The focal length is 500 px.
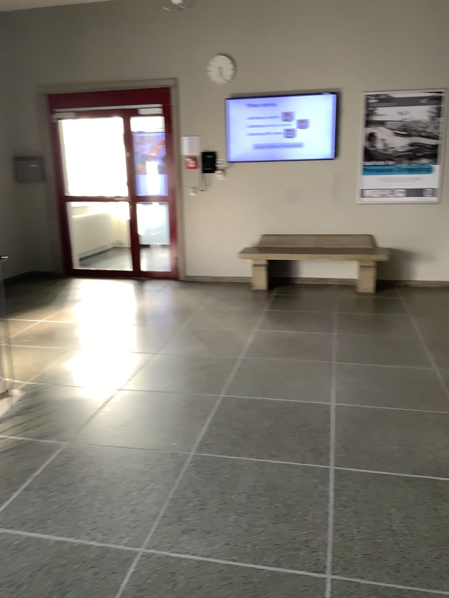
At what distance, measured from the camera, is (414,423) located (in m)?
2.76

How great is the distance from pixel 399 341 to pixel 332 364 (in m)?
0.79

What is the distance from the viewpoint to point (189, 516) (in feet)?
6.77

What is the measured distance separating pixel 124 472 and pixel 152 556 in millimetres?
583

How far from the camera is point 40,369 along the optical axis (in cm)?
367

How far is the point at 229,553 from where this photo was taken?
1.86m

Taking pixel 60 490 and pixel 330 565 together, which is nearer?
pixel 330 565

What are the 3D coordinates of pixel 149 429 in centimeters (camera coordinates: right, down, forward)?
(-42, 73, 277)

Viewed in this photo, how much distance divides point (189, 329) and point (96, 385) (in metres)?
1.31

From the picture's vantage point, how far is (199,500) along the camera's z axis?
2162 millimetres

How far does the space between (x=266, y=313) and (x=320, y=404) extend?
2.01 metres

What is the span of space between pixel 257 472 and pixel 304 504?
0.31 meters

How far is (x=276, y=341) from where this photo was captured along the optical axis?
13.6ft

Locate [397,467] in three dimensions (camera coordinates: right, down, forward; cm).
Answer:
(81, 80, 236)

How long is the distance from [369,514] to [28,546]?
1.36 meters

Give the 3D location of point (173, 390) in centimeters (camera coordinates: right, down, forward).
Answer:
(-34, 61, 326)

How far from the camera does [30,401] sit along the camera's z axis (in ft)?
10.4

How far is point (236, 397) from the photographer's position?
3135 millimetres

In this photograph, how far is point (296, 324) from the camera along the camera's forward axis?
4551mm
